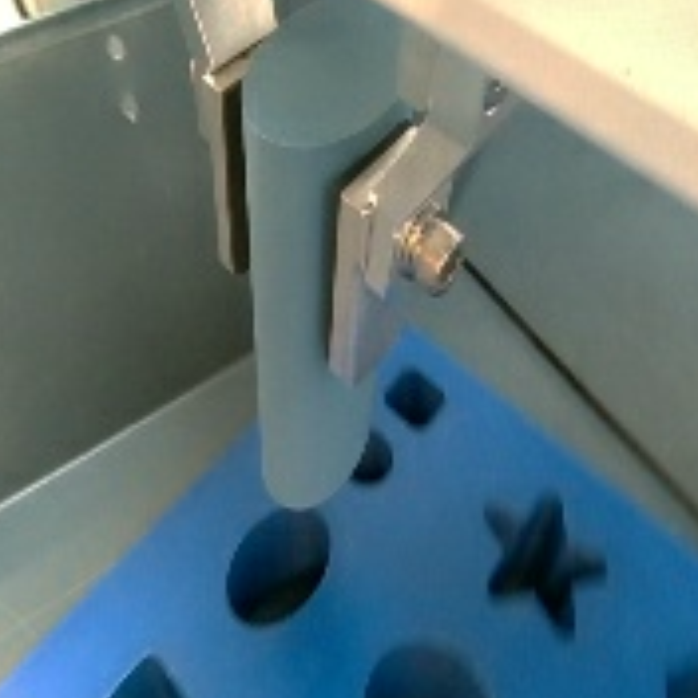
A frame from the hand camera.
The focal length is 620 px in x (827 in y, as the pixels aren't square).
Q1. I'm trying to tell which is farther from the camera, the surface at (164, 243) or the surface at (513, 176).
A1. The surface at (513, 176)

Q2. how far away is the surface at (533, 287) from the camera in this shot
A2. 36.7 cm

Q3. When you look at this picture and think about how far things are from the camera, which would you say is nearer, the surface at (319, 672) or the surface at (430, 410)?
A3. The surface at (319, 672)

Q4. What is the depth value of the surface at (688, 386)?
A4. 31.4 cm

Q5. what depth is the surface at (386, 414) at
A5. 26.7 cm

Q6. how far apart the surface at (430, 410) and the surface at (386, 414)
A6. 2.8 cm

